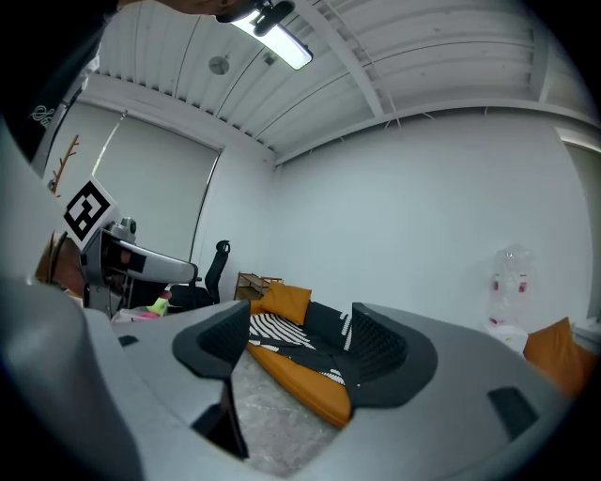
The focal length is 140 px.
Q1. Assess if the surface at (375, 197) is at a larger distance from the camera than the surface at (286, 159). Answer yes or no.
A1. no

Q2. Depth to the surface at (227, 187), please. Give it in m.
A2. about 1.84 m

Q3. What depth does the camera see the surface at (338, 236) at, in m?
A3. about 1.42 m

Q4. In terms of distance from the camera, does the surface at (383, 275) exceed the surface at (357, 167)? Answer yes or no.
A4. no

Q5. Let me check the distance from the surface at (227, 187) to the surface at (338, 236). Give it in m.
A5. about 1.65 m

Q6. Work out how far the surface at (292, 230) is from the camera's viewpoint. Give it in m.
A6. about 1.88 m

